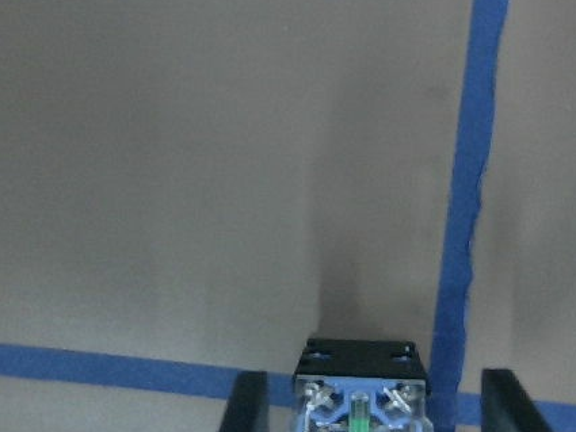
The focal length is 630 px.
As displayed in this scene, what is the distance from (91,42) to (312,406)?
12.1cm

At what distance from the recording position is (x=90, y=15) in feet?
0.608

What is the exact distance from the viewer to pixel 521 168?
17.9 cm

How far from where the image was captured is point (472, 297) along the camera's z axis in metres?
0.186

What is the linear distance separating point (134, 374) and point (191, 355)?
0.019 m

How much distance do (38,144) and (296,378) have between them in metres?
0.104

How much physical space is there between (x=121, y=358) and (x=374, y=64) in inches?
4.66

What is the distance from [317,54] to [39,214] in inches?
3.83

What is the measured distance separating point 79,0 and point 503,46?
125mm

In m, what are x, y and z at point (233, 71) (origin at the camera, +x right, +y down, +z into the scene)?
(-0.016, -0.043, 0.183)

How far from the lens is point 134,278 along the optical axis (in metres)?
0.196

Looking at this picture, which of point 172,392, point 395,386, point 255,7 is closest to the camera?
point 395,386

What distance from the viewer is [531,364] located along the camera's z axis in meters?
0.187

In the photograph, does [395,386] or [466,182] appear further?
[466,182]

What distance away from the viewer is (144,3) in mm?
183

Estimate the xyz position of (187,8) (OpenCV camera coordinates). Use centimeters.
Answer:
(-2.9, -6.1, 18.2)

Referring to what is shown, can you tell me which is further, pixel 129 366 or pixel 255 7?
pixel 129 366

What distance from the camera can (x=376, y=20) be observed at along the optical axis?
17.6cm

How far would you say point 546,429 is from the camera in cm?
12.4

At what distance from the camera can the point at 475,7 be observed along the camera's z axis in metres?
0.173

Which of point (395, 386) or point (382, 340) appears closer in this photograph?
point (395, 386)

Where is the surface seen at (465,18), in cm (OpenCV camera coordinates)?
(5.1, -5.7, 17.4)

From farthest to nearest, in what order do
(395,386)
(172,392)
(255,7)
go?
1. (172,392)
2. (255,7)
3. (395,386)
